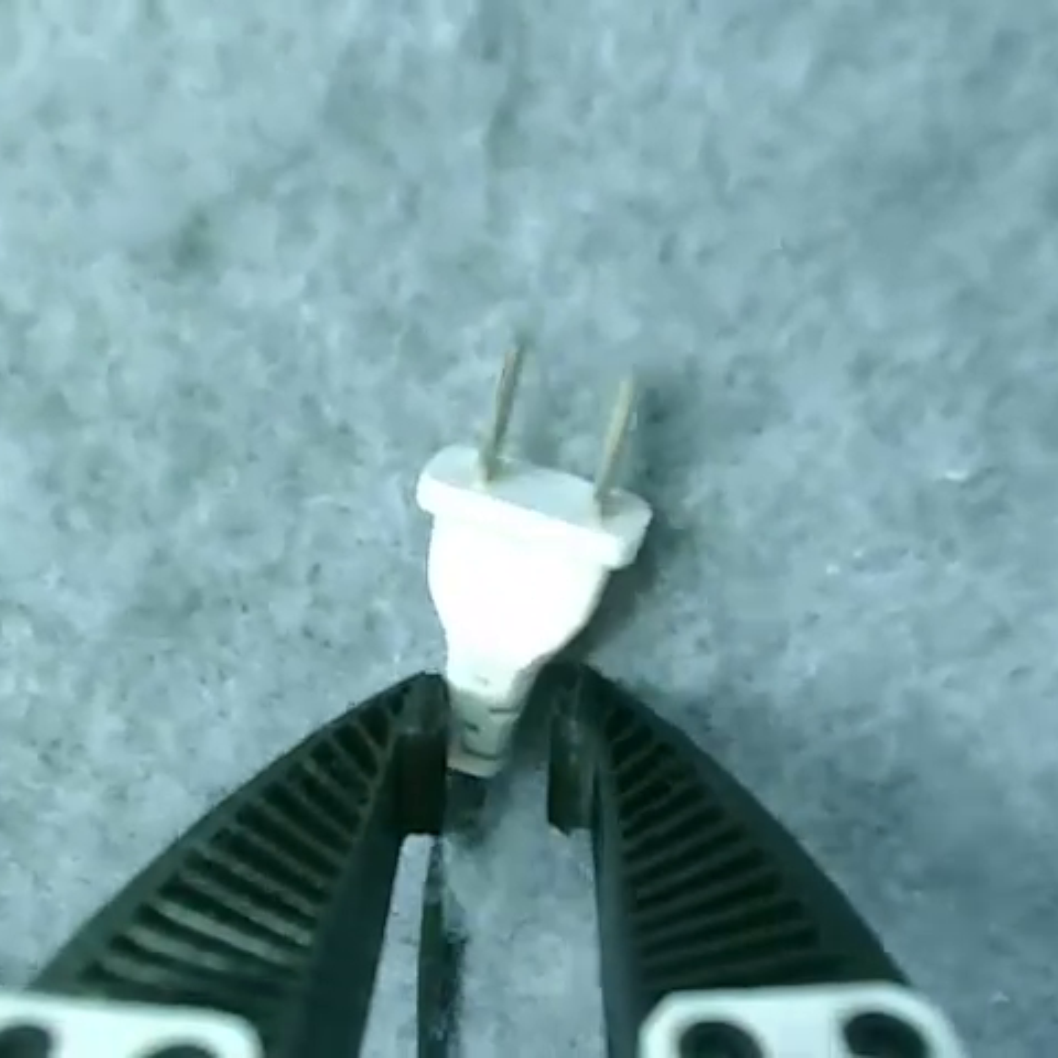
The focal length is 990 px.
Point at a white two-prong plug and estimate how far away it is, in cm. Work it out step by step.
Location: (519, 563)
Endpoints: (417, 493), (595, 607)
Apparent span = √((595 − 417)² + (607 − 493)²) = 211 px
Actual span ≈ 2.2 cm
Depth = focal length × actual span ÷ apparent span = 990 × 2.2 ÷ 211 = 10.3 cm
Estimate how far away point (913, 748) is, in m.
0.114
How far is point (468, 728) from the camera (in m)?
0.118
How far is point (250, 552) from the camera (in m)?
0.123
